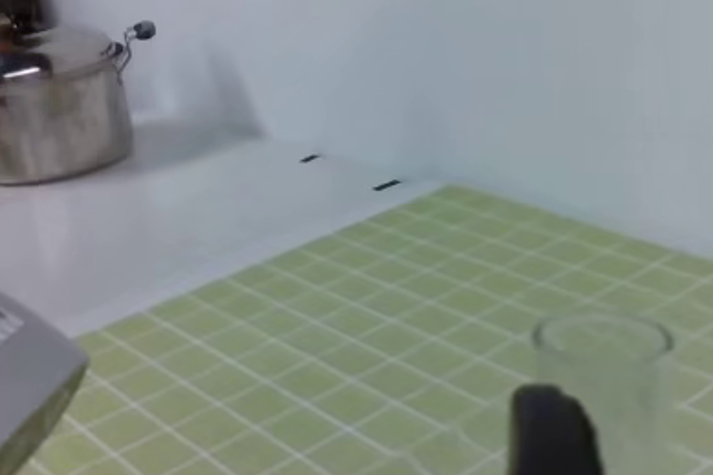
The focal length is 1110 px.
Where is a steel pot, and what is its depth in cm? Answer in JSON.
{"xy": [37, 107], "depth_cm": 129.6}
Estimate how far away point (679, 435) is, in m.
0.68
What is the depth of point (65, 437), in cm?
74.7
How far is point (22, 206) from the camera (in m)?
1.22
